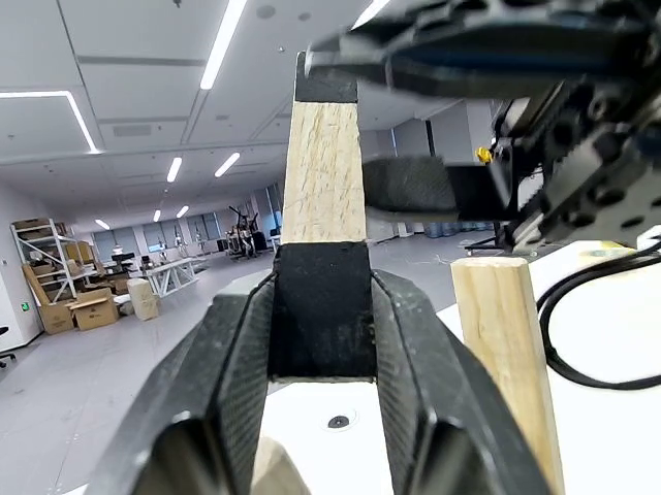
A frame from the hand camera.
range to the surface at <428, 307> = 6.8 cm
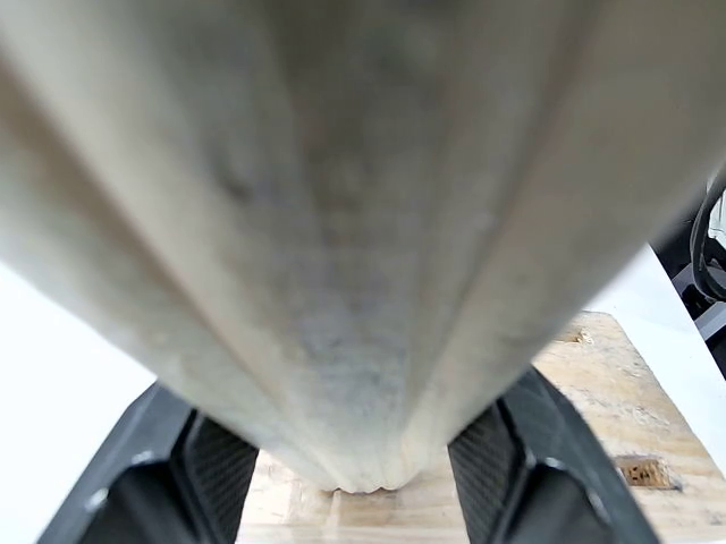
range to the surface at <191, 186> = 3.7 cm
